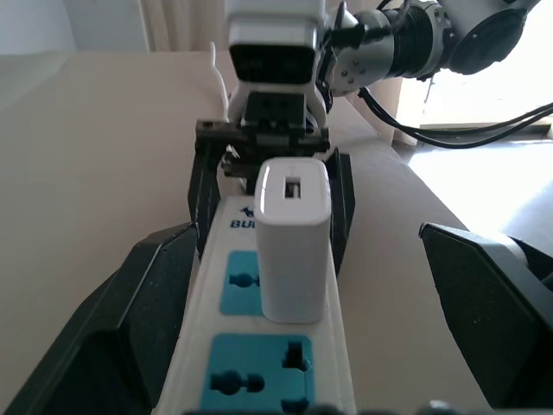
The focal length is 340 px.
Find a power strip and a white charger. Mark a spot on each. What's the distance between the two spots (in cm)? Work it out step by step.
Power strip: at (238, 360), depth ≈ 11.2 cm
White charger: at (292, 211), depth ≈ 10.3 cm
Gap in the image plane ≈ 5.3 cm
Depth gap = 11.2 - 10.3 = 0.9 cm
Distance = √(gap in the image plane² + depth gap²) = √(5.3² + 0.9²) = 5.4 cm
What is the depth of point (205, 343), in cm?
11.8
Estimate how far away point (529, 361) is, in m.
0.061
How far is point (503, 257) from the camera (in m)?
0.073
